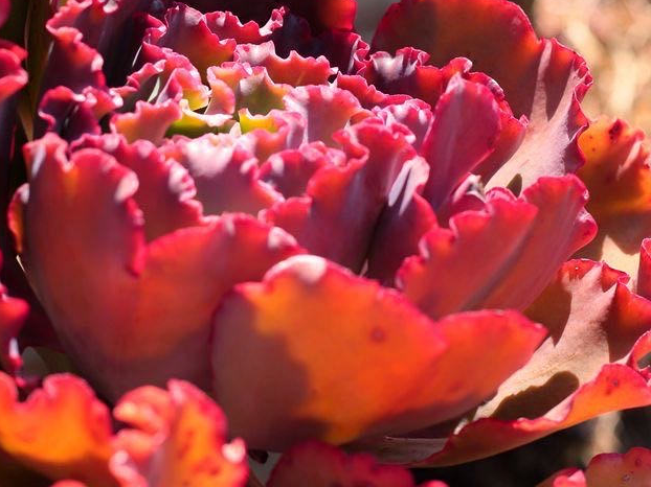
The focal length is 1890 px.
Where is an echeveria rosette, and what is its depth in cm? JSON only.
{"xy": [306, 231], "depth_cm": 64.2}
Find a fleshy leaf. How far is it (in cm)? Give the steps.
Location: (348, 358)
Edges: (212, 355), (526, 358)
Size in pixels = sqrt((526 - 212)^2 + (358 - 355)^2) = 314 px
Actual size: about 10.3 cm
Distance = focal length * actual size / size in pixels = 1890 * 10.3 / 314 = 62.0 cm
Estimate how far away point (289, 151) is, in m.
0.660
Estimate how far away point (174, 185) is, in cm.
63.2
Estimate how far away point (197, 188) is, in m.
0.650
